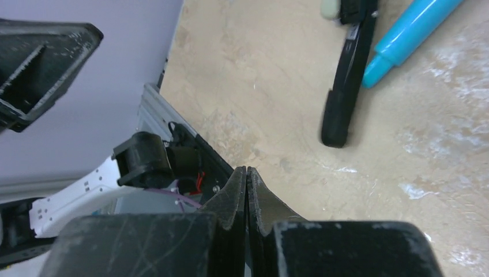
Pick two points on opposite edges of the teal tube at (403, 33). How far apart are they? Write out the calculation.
True span ≈ 3.1 cm
Edge pixels: (394, 24), (417, 47)
Apparent span = sqrt((417 - 394)^2 + (47 - 24)^2) = 33 px
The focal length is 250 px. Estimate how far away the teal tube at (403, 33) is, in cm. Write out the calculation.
Depth = focal length * true span / apparent span = 250 * 3.1 / 33 = 23.5 cm
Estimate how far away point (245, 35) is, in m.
0.418
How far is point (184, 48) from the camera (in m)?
0.541
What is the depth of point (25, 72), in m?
0.172
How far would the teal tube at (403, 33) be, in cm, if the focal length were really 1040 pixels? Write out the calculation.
Depth = focal length * true span / apparent span = 1040 * 3.1 / 33 = 97.7 cm
